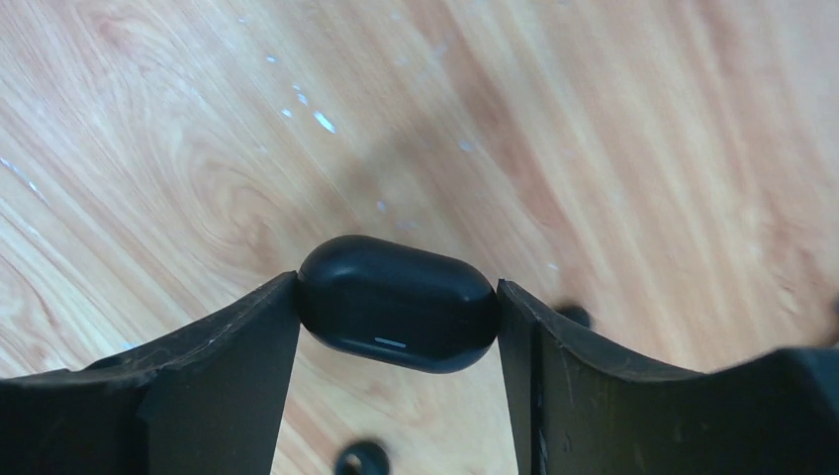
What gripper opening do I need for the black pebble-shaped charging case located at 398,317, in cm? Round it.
4cm
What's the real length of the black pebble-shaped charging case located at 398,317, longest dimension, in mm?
64mm
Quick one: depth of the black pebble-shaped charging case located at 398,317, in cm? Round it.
13cm
